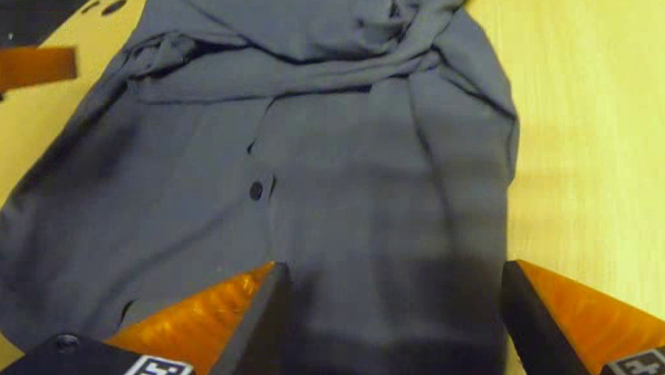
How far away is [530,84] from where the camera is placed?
30.3 centimetres

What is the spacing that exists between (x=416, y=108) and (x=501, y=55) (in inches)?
4.34

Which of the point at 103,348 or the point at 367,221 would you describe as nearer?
the point at 103,348

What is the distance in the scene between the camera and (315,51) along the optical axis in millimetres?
334

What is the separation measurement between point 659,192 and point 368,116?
0.745ft

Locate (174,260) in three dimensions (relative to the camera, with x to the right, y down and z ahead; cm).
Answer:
(-11.6, 6.5, 29.0)

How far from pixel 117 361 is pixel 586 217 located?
0.261m

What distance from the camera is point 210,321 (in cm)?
11.7

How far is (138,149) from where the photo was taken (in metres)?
0.366

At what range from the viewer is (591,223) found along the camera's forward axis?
23.0 cm

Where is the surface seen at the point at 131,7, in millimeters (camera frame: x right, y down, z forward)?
(-357, -319, 589)

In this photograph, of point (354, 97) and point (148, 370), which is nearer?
point (148, 370)

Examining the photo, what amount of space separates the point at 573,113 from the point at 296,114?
0.736ft

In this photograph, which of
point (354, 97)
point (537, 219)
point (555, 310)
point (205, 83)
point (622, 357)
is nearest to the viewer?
point (622, 357)

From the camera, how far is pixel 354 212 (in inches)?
10.83

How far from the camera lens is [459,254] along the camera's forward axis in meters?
0.238

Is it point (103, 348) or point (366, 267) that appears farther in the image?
point (366, 267)

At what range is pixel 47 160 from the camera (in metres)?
0.387

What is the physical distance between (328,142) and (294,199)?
58 millimetres

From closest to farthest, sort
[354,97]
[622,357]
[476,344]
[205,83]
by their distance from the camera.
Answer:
[622,357] < [476,344] < [354,97] < [205,83]

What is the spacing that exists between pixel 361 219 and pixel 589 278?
0.492 ft

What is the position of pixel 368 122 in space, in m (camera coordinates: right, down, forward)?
(0.028, -0.056, 0.314)

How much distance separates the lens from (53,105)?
47.1 centimetres
